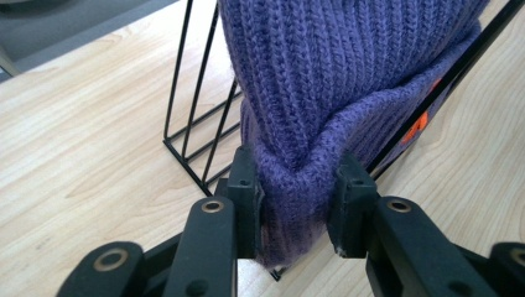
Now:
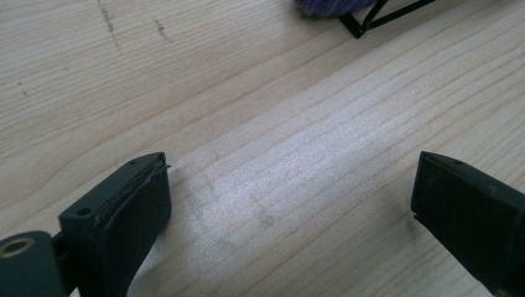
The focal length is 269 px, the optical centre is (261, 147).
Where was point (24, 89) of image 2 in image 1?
out of view
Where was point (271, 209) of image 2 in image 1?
out of view
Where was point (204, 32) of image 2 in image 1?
out of view
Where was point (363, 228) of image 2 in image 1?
out of view
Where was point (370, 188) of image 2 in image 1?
out of view
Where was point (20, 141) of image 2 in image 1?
out of view
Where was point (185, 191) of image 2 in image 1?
out of view
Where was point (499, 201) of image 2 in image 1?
on the gripper
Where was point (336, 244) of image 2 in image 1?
out of view
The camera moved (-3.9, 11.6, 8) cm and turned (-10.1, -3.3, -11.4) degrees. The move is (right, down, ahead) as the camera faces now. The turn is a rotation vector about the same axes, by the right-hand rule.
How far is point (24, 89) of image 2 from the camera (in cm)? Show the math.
In image 1: out of view, so can't triangulate
Depth ≈ 11.3 cm
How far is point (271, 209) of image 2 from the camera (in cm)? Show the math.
In image 1: out of view, so can't triangulate
Depth ≈ 9.9 cm
